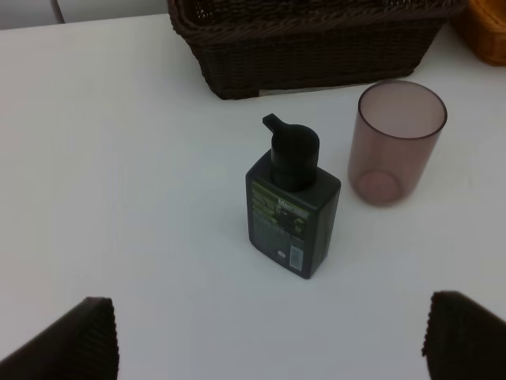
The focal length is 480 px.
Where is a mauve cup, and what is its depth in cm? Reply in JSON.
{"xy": [395, 142], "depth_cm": 36.2}
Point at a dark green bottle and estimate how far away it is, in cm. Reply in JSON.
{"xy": [292, 207], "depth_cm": 32.8}
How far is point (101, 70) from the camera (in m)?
0.577
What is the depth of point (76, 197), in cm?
45.9
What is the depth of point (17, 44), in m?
0.610
